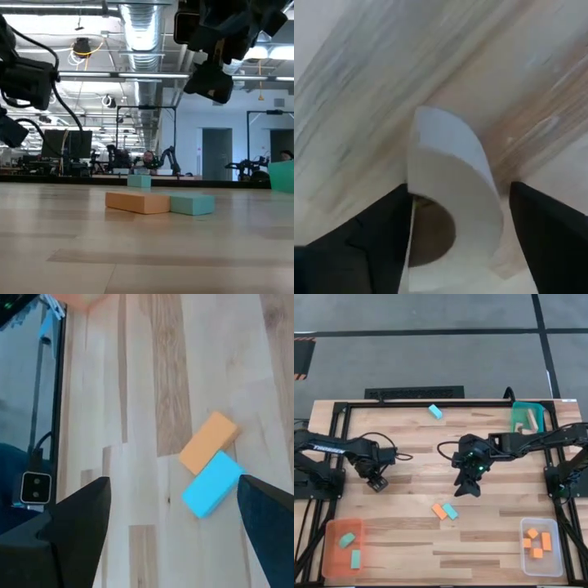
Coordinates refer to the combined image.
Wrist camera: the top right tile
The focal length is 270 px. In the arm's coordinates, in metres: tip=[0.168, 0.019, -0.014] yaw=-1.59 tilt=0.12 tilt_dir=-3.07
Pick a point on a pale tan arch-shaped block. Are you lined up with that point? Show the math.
Pale tan arch-shaped block: at (453, 184)
Where the gripper would land: (460, 195)
Error right in the image ~ -0.004 m
Error up in the image ~ 0.020 m
Image right, in the arm's axes = (cos(yaw), sin(yaw)) = (cos(-1.59), sin(-1.59)) = (-0.019, -1.000)
Image up, in the arm's axes = (-sin(yaw), cos(yaw)) = (1.000, -0.019)
Move = error right * image right + error up * image up = -0.004 * (-0.019, -1.000) + 0.020 * (1.000, -0.019) = (0.020, 0.004) m
Target = tip + move = (0.168, 0.019) + (0.020, 0.004) = (0.188, 0.023) m
Length of the move = sqrt(0.020**2 + 0.004**2) = 0.02040 m
Lined up (within 0.02 m)? 0.02040 >= 0.02, so no
